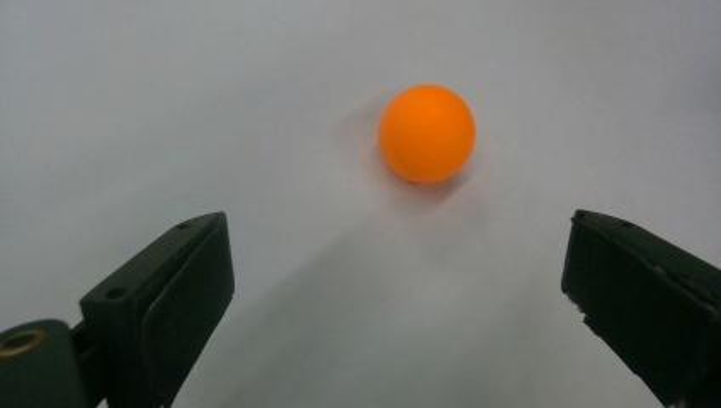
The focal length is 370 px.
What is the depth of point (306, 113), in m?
0.17
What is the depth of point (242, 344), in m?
0.13
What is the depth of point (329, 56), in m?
0.19
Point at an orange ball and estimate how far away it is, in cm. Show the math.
Pixel: (427, 128)
Opposite edges: (425, 85), (425, 182)
Size in the image = 182 - 85 = 97 px
Real size ≈ 3.8 cm
Distance = focal length × real size / size in the image = 370 × 3.8 / 97 = 14.5 cm
